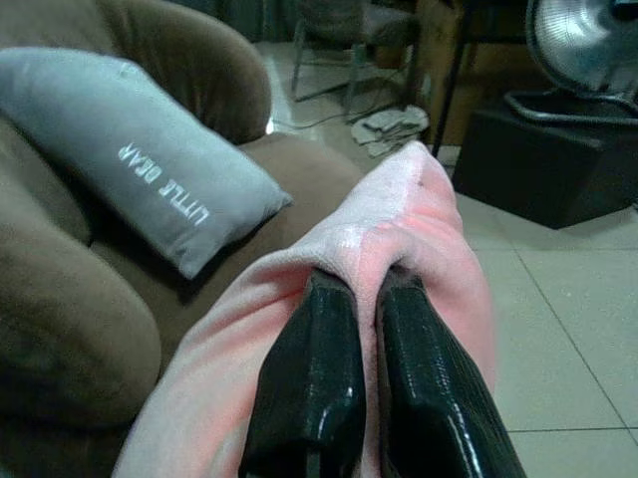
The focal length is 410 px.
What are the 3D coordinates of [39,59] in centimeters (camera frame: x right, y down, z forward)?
(-38.6, -24.7, 55.5)

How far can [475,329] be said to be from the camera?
0.112 m

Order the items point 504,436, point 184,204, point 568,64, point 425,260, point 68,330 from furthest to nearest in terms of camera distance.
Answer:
point 568,64, point 184,204, point 68,330, point 425,260, point 504,436

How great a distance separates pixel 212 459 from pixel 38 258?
1.145 ft

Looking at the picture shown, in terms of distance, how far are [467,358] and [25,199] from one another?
1.796 feet

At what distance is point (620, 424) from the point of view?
87.3 cm

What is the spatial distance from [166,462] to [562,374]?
108.9 centimetres

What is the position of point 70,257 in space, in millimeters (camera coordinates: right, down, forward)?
(-234, 17, 377)

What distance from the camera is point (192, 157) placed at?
0.569 m

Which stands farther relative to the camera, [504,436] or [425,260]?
[425,260]

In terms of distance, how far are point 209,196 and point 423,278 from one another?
48.5cm

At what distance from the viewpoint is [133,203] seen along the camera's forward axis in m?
0.539

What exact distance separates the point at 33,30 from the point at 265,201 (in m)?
0.464

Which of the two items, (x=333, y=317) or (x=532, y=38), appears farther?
(x=532, y=38)

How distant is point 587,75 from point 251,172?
1.137 meters

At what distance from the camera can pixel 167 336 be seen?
53.7cm

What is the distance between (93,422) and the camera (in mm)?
441

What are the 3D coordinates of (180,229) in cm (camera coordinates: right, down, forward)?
(-18.1, -1.3, 52.3)

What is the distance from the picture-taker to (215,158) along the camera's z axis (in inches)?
23.25

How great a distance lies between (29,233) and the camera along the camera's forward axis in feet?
1.183

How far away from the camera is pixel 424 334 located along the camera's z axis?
68 mm

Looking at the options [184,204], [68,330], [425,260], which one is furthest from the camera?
[184,204]

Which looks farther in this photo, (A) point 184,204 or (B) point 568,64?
(B) point 568,64
